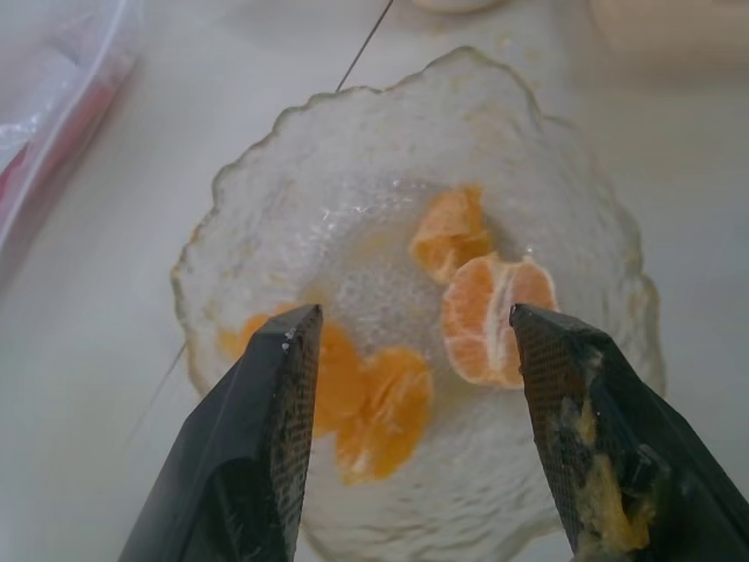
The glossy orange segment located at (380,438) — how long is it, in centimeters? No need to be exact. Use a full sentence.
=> The longest side of the glossy orange segment located at (380,438) is approximately 6 cm.
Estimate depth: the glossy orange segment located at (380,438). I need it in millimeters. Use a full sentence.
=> Seen from the camera, the glossy orange segment located at (380,438) lies at a depth of 185 mm.
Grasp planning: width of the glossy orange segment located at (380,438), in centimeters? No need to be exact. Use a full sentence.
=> The estimated width of the glossy orange segment located at (380,438) is 3 cm.
